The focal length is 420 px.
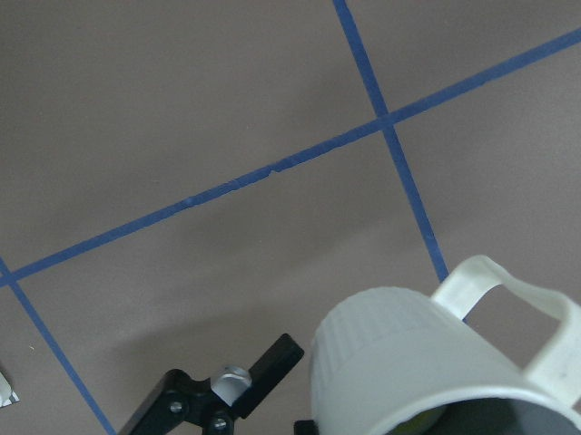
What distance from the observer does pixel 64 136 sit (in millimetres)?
375

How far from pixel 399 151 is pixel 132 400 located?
375 mm

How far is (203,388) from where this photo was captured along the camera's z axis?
0.245 metres

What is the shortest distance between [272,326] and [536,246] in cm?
24.8

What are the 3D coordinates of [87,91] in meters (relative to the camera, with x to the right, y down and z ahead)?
(-0.174, -0.111, 0.362)

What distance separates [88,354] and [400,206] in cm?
35.1

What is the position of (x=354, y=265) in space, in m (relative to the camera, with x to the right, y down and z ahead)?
(0.058, 0.042, 0.385)

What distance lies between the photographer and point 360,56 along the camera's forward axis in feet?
1.095

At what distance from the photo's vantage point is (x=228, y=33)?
0.338 m

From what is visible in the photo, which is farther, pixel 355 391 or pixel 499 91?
pixel 499 91

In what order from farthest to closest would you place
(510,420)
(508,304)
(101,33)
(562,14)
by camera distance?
(508,304) → (101,33) → (562,14) → (510,420)

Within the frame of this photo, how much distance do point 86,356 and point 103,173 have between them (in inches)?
7.88

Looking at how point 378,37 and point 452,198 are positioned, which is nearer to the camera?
point 378,37

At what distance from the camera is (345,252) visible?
38.2 centimetres

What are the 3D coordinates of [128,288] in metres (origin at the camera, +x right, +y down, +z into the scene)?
(-0.159, 0.068, 0.414)

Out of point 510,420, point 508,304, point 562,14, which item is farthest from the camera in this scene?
point 508,304

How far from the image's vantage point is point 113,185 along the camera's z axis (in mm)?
384

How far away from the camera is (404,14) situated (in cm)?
32.2

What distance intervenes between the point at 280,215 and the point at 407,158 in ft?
0.390

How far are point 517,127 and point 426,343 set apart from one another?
0.253 meters

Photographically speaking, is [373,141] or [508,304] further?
[508,304]

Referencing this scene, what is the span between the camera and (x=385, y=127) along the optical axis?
34.8cm

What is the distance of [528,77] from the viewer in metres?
0.327
